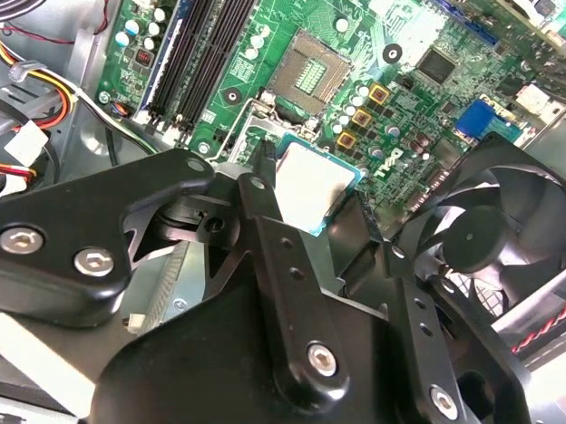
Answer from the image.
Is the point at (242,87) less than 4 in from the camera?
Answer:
No
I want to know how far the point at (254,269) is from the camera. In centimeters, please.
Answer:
8.5 cm, roughly.
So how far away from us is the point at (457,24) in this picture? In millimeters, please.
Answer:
214 mm or so.
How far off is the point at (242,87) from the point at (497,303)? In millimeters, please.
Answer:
roughly 189 mm
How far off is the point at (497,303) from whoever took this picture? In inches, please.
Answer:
About 6.3 in.
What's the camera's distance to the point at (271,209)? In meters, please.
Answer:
Roughly 0.102 m from the viewpoint.
